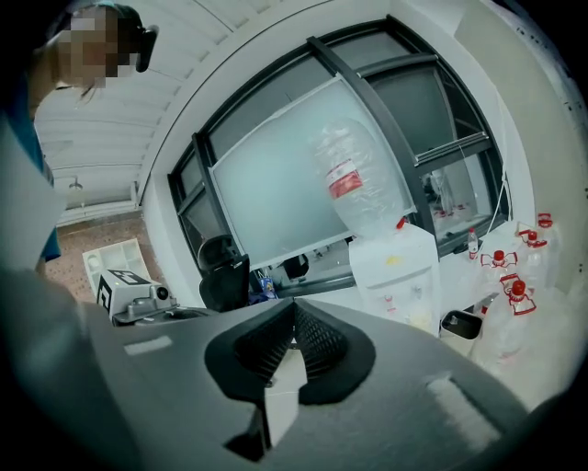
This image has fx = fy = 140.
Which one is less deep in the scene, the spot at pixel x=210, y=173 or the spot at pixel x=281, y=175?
In the depth comparison of the spot at pixel x=210, y=173 and the spot at pixel x=281, y=175, the closer one is the spot at pixel x=281, y=175.
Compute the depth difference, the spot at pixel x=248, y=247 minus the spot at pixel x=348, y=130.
The camera's distance to the spot at pixel x=248, y=247 is greater than its distance to the spot at pixel x=348, y=130 by 101 cm.
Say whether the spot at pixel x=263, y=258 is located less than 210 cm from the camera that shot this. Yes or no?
Yes
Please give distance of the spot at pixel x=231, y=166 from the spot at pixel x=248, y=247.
The distance of the spot at pixel x=231, y=166 from the spot at pixel x=248, y=247 is about 85 cm.
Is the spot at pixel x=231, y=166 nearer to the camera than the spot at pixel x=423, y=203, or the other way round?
For the spot at pixel x=423, y=203 versus the spot at pixel x=231, y=166, closer to the camera is the spot at pixel x=423, y=203.
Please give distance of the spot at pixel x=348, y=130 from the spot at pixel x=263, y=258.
The straight-line distance between the spot at pixel x=348, y=130 and the spot at pixel x=263, y=258 is 124 cm.
